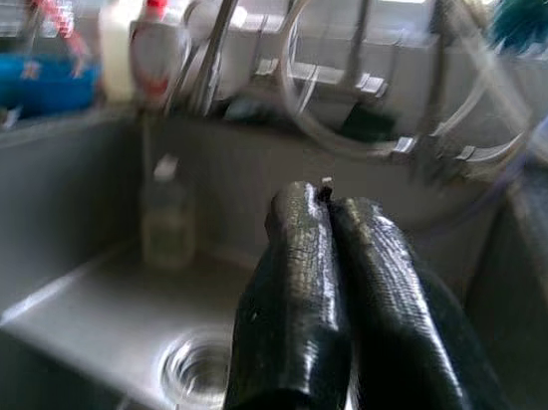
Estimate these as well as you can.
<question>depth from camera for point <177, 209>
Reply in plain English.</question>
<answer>Somewhere near 591 mm.</answer>
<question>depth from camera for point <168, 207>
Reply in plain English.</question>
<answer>Somewhere near 591 mm.</answer>
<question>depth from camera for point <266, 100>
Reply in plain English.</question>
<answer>Somewhere near 585 mm.</answer>
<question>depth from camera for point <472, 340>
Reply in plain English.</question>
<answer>Somewhere near 59 mm.</answer>
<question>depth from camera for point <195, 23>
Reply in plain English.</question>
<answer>Somewhere near 597 mm.</answer>
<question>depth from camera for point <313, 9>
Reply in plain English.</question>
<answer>Somewhere near 529 mm.</answer>
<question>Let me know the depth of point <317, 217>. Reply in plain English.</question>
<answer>The camera is 77 mm from point <317, 217>.</answer>
